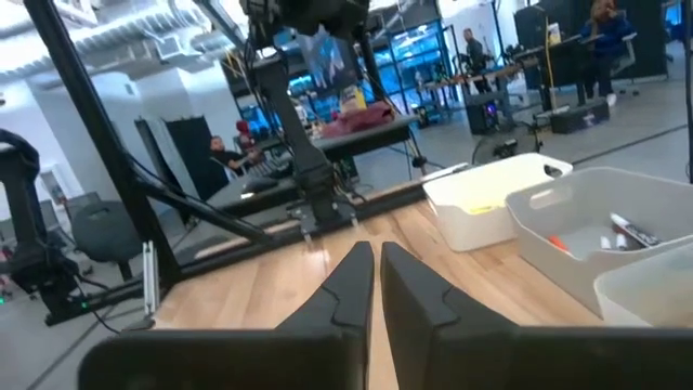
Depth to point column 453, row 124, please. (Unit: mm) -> 5323
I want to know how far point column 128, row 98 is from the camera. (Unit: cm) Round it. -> 497
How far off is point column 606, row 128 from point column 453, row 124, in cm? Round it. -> 205
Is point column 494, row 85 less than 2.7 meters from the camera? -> No
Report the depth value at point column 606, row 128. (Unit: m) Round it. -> 3.62
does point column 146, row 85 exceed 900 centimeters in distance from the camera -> No
